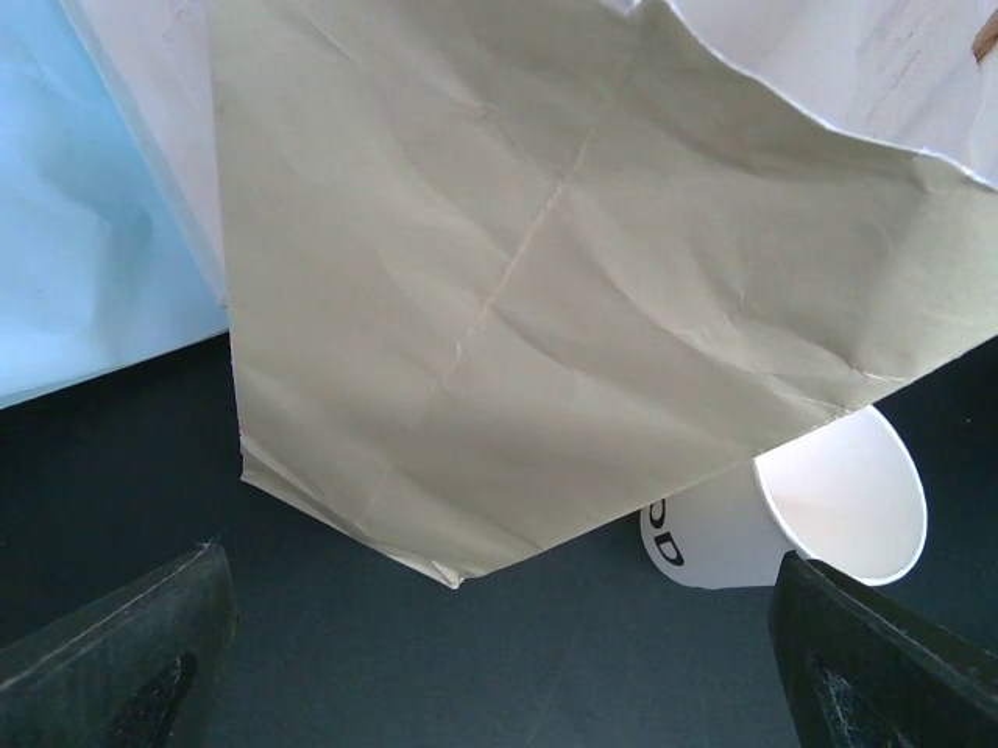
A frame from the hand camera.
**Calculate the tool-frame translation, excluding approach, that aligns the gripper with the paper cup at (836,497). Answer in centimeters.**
15.2 to the right / 10.0 down

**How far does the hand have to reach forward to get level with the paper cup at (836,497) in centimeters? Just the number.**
15.9

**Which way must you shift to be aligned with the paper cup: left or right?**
right

